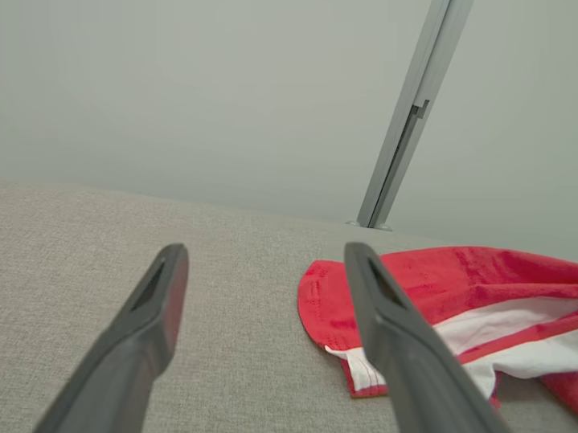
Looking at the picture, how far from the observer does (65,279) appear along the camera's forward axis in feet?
0.963

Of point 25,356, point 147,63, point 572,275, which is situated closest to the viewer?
point 25,356

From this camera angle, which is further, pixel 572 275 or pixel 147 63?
pixel 147 63

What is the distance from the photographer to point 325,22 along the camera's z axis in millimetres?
656

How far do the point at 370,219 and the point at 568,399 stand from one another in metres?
0.581

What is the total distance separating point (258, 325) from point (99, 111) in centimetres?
56.5

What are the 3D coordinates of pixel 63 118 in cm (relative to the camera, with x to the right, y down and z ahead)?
(-39.4, -17.2, 68.3)

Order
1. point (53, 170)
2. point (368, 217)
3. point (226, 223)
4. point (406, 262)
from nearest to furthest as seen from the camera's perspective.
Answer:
point (406, 262)
point (226, 223)
point (53, 170)
point (368, 217)

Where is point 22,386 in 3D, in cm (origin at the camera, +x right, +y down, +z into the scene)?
(-15.0, 9.6, 21.3)

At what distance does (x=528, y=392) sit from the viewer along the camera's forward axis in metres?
0.287

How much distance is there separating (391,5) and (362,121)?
0.633 ft

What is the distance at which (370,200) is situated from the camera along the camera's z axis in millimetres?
816

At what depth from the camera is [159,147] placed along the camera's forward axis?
0.724 metres

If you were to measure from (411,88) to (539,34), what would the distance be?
23.6 centimetres

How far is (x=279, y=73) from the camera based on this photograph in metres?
0.686

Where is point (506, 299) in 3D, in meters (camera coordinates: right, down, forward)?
(0.159, 0.061, 0.290)

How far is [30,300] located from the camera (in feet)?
0.883

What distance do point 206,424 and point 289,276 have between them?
0.161 meters

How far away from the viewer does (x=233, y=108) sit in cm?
70.4

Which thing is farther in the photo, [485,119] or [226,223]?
[485,119]

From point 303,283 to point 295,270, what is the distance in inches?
0.97

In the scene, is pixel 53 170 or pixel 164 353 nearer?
pixel 164 353

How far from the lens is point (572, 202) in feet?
2.781
